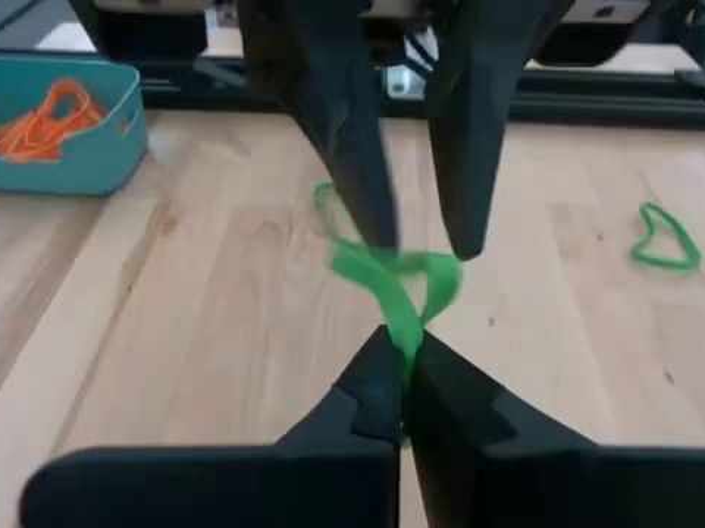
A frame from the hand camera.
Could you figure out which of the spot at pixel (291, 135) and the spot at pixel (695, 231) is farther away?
The spot at pixel (291, 135).

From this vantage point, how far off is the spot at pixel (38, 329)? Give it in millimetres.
About 282 mm.

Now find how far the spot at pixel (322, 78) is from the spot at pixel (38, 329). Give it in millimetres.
About 256 mm.

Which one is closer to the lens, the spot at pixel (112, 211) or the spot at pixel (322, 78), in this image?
The spot at pixel (322, 78).

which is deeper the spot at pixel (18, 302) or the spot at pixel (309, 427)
The spot at pixel (18, 302).

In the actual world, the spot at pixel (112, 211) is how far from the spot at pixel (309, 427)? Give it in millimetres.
About 341 mm.

